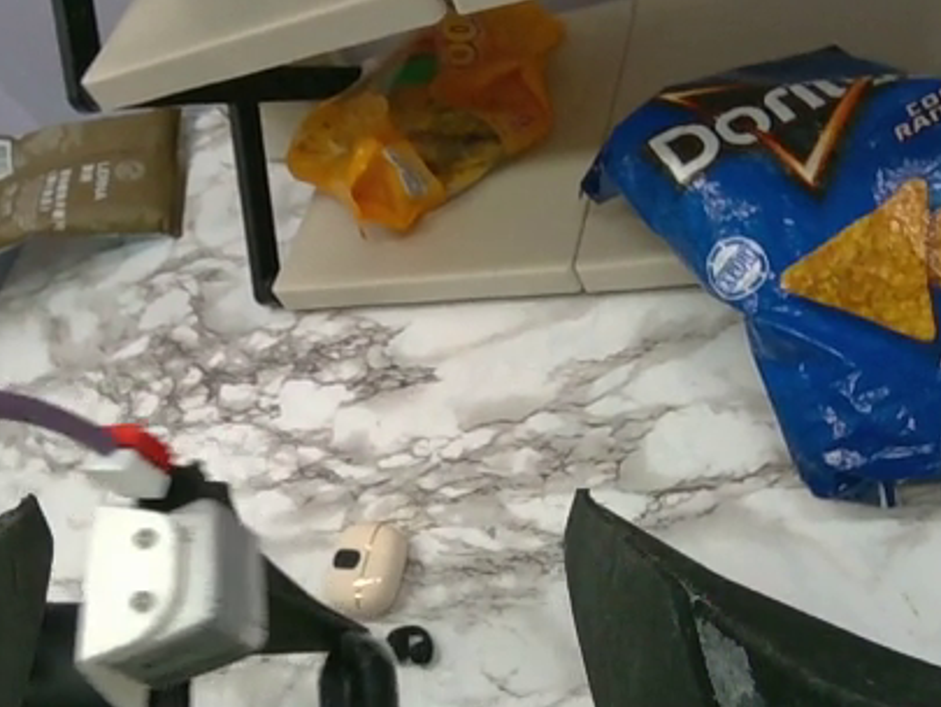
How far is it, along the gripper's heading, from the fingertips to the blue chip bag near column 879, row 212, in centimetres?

25.0cm

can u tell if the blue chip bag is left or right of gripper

right

